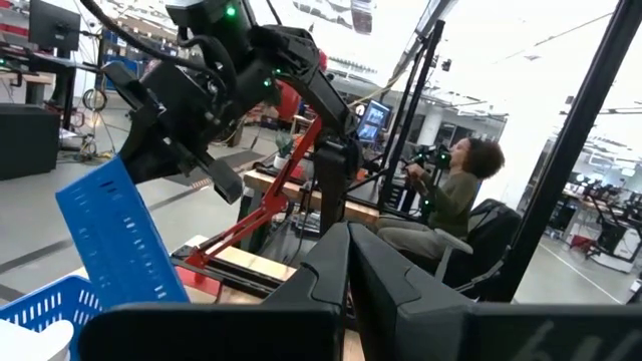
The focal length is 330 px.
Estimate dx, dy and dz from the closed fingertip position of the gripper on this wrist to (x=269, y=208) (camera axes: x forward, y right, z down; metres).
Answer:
(0.577, -0.123, 0.034)

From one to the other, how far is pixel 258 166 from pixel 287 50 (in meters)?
1.761

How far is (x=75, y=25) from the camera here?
3.469 meters

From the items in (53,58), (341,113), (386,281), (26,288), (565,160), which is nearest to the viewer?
(386,281)

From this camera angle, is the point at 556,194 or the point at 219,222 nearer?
the point at 556,194

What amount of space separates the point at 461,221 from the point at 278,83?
1.816 metres

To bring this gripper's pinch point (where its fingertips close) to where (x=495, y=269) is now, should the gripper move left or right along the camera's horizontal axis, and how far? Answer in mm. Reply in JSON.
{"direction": "right", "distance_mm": 364}

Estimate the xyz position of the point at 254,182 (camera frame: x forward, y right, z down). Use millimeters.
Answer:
(1885, -398, -6)

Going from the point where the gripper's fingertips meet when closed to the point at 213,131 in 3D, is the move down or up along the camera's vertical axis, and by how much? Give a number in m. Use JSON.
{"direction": "up", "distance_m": 0.073}

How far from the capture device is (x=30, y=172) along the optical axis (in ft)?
9.620

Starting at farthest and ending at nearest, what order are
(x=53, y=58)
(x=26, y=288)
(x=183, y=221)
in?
1. (x=53, y=58)
2. (x=183, y=221)
3. (x=26, y=288)

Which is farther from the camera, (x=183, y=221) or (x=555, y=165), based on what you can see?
(x=183, y=221)

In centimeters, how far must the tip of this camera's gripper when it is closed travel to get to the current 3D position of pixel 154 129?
28.7

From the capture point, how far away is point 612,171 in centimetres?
465.4

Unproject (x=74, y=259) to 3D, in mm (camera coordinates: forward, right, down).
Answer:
(2046, -1582, 486)

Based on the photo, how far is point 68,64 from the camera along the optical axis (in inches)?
135.88

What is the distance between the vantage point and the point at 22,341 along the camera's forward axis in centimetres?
22.2

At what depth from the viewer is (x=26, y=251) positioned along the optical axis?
1.991 m

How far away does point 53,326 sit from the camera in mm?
233

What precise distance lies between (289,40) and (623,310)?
0.350 m

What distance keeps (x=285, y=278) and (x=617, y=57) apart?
0.838 meters

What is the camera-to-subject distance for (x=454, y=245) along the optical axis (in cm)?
181.5

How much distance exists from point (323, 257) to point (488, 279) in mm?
739

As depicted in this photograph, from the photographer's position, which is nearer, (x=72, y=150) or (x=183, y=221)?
(x=183, y=221)

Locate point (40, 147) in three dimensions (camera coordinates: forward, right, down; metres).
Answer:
(2.948, -2.593, -0.323)

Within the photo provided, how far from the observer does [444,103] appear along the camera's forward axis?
490.5 cm

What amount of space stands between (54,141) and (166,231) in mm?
1574
